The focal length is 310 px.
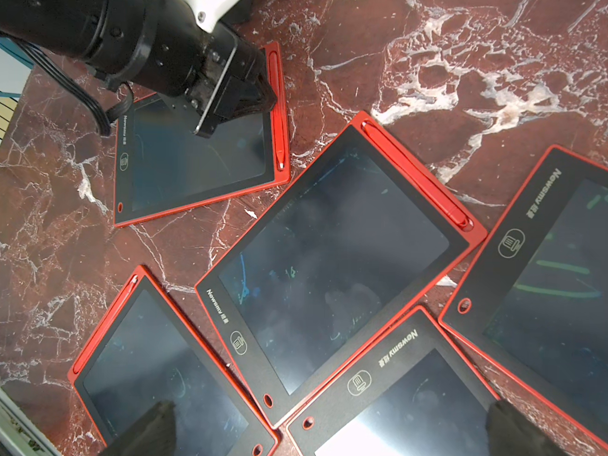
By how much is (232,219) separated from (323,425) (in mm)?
189

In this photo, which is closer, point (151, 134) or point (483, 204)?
point (483, 204)

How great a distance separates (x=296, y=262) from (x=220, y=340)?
0.322 feet

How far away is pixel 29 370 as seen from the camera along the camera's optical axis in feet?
1.290

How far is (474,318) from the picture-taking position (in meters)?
0.211

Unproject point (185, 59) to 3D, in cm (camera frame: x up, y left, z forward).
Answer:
(10.2, 7.6, 21.5)

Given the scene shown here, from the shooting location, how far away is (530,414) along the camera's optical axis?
19.1cm

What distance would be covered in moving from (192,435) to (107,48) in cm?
28.3

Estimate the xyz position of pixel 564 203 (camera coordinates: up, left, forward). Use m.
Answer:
(0.016, -0.178, 0.201)

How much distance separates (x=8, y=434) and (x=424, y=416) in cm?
47.0

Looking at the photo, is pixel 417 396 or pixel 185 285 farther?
pixel 185 285

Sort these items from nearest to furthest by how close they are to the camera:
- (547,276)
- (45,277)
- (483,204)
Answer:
(547,276) < (483,204) < (45,277)

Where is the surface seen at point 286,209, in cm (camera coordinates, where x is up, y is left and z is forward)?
(1.5, 1.5, 28.9)

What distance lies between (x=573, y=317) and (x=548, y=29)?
0.200 meters

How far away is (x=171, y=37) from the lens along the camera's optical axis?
0.204 m

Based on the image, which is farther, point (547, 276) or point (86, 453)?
point (86, 453)

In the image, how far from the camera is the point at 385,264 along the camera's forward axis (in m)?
0.243

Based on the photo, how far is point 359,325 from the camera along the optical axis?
243 mm

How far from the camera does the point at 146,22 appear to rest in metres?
0.190

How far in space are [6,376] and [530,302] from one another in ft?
1.869

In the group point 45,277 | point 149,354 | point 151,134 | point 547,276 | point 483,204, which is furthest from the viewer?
point 45,277

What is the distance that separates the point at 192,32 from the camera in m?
0.214

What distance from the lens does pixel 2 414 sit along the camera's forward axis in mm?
397
